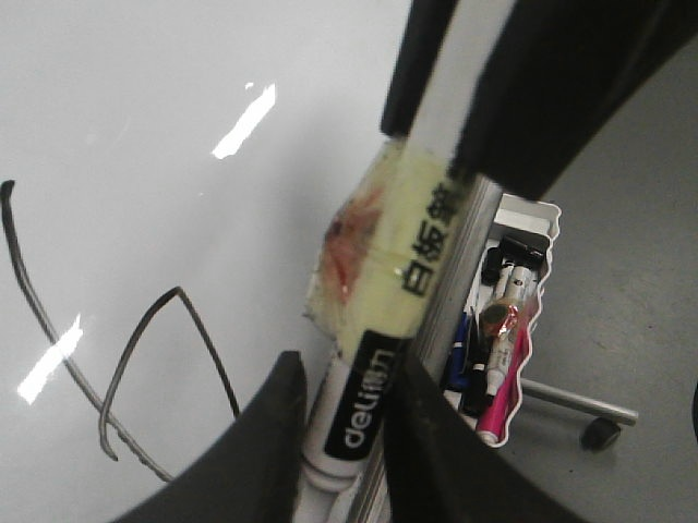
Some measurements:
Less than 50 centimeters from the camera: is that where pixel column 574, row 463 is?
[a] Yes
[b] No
[b] No

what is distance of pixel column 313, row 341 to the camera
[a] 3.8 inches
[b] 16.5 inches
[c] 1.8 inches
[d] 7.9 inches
[d] 7.9 inches

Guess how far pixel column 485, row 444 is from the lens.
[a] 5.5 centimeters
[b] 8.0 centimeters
[b] 8.0 centimeters

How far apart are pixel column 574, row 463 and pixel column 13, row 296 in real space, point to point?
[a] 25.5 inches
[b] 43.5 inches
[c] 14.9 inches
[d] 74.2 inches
[b] 43.5 inches

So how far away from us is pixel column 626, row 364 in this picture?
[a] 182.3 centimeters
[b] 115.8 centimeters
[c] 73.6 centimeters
[b] 115.8 centimeters

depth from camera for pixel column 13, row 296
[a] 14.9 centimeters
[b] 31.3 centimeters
[a] 14.9 centimeters

